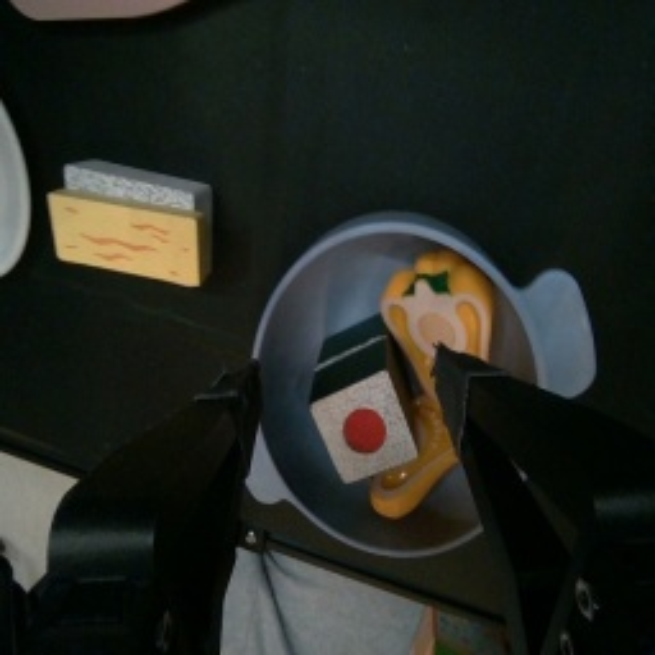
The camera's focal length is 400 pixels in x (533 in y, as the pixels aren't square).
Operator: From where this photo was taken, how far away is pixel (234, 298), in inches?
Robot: Roughly 8.8 in from the viewpoint.
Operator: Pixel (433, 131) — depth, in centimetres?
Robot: About 17.5 cm.
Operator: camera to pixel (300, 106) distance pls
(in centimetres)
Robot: The camera is 18.6 cm from pixel (300, 106).
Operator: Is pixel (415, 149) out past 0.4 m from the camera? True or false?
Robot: False
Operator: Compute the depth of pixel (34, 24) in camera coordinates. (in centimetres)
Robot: Close to 20.9 cm.
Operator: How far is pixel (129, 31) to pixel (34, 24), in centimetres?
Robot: I'd say 5.7 cm.
